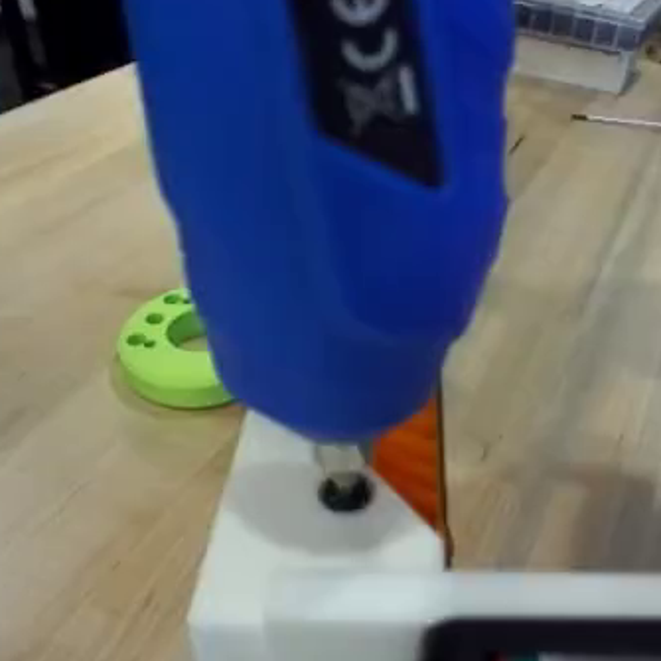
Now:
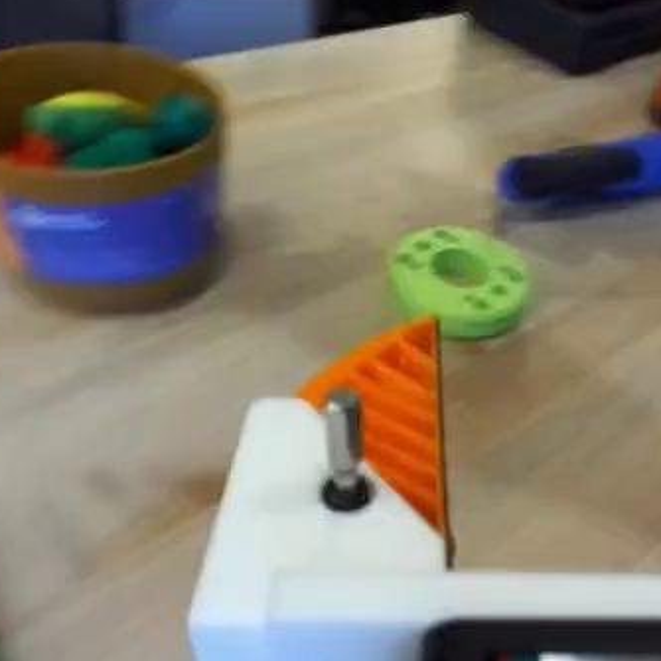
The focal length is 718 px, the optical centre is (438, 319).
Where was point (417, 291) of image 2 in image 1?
[159, 370]
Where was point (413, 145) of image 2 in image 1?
[118, 212]
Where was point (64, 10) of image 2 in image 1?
out of view
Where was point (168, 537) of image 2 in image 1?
out of view
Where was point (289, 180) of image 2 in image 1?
out of view
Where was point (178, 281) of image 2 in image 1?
out of view
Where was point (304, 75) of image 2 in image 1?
out of view
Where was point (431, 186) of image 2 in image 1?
[150, 250]
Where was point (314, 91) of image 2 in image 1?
out of view
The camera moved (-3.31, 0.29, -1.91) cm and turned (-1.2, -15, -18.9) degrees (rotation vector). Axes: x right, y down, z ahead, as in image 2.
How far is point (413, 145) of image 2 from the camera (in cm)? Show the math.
Match in image 1: (118, 212)
Lens distortion: small
With the camera's turn undone = (118, 212) rotated by (1.2, 15, 18.9) degrees = (370, 142)
Shift in x = 370 − 413 = -43 px
Pixels from centre = 370 − 438 = -68 px
Depth = (focal length × move right − pixels from centre × move ahead) / shift = (718 × (-3.31) − (-68) × (-1.91)) / (-43) = (-2376.58 − 129.88) / (-43) = -2506.46 / (-43) = 58.3 cm
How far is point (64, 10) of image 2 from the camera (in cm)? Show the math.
Match in image 1: out of view, so can't triangulate
Estimated depth ≈ 110.5 cm
